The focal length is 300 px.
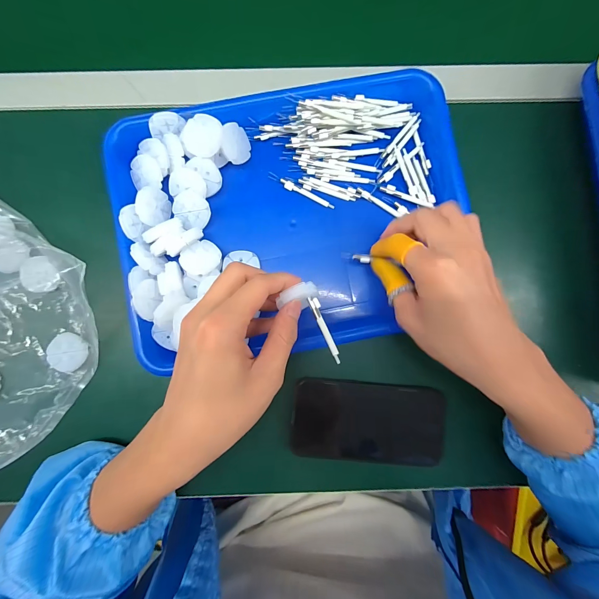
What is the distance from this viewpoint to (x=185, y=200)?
28.3 cm

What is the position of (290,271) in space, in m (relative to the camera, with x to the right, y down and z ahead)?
(-0.009, -0.028, 0.298)

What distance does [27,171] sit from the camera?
0.321 metres

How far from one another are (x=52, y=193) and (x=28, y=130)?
7.6 centimetres

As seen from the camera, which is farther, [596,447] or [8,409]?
[8,409]

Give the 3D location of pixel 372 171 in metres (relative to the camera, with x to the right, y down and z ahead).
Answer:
(0.074, -0.130, 0.304)

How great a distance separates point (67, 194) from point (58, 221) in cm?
4.0

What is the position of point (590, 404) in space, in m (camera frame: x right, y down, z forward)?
(0.229, 0.083, 0.236)

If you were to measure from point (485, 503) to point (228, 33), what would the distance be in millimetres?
1123

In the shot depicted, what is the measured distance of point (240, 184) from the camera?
0.298 meters

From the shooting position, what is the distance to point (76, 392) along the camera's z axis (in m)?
0.295

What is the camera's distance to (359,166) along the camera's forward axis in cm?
30.4

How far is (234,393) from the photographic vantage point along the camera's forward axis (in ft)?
0.633

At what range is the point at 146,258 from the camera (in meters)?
0.271

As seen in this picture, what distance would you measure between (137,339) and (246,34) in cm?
77.3

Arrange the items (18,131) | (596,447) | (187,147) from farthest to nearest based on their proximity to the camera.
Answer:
(18,131) → (187,147) → (596,447)

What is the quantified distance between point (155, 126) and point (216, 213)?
0.309 feet

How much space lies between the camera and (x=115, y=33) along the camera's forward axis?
0.526 metres

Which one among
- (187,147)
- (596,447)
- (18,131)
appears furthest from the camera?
(18,131)

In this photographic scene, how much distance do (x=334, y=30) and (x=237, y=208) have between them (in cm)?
72.2

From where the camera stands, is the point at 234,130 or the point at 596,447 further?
the point at 234,130

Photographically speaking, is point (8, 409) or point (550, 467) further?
point (8, 409)

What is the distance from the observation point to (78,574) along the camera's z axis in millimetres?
217
